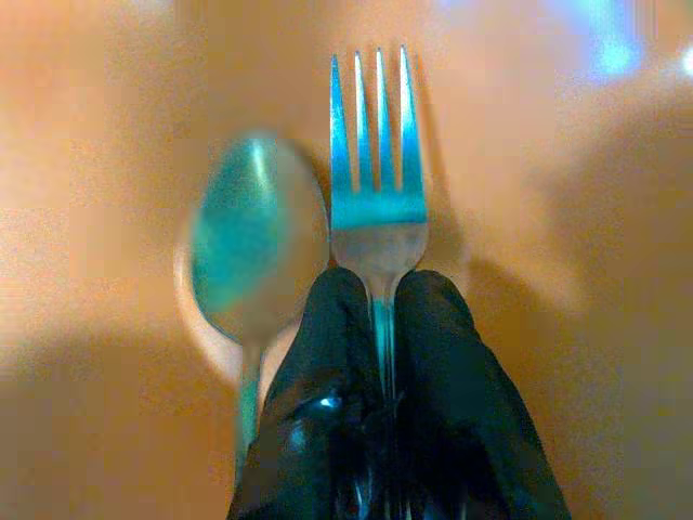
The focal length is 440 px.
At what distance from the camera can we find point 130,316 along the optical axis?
0.350ft

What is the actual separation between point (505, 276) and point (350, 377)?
5.8 centimetres

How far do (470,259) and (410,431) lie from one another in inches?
2.05

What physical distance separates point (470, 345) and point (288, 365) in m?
0.029

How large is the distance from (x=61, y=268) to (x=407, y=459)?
0.321ft

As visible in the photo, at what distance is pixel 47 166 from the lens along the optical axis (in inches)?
4.73

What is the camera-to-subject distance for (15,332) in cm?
10.6

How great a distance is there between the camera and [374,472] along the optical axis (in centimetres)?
6.4

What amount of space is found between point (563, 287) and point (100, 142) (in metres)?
0.129

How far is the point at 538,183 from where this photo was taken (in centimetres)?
10.7

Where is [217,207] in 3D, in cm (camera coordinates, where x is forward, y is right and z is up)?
(11.5, -3.4, 1.3)

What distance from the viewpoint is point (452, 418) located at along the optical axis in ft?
0.192

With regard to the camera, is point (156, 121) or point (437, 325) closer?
point (437, 325)

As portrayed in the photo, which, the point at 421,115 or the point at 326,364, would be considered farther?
the point at 421,115

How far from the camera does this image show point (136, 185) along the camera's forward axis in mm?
121

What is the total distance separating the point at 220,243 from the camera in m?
0.113

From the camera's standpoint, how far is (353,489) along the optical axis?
0.207ft

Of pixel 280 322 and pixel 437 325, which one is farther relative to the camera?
pixel 280 322

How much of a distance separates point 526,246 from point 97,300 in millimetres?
105

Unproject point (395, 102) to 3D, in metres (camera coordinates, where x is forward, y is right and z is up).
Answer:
(0.116, 0.013, 0.041)

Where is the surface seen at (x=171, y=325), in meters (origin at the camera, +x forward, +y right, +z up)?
(0.106, -0.042, -0.017)
